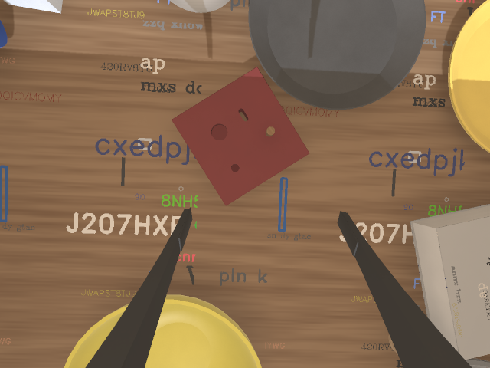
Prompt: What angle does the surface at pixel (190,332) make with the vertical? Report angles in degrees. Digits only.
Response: 90

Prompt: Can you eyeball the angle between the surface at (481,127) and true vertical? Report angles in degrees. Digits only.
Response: 89

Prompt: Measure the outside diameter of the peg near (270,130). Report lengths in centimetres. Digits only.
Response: 0.7

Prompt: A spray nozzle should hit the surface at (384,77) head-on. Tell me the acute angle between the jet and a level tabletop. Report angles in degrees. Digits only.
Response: 55

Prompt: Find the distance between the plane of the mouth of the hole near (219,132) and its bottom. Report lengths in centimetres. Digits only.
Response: 0.5

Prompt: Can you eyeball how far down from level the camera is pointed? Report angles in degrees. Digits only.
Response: 87

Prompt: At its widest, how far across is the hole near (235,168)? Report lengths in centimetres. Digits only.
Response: 0.7

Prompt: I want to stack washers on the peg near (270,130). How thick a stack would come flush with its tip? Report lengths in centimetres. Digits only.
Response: 0.9

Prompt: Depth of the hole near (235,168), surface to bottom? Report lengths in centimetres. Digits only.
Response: 0.7

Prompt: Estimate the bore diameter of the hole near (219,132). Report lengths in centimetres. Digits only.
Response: 1.4

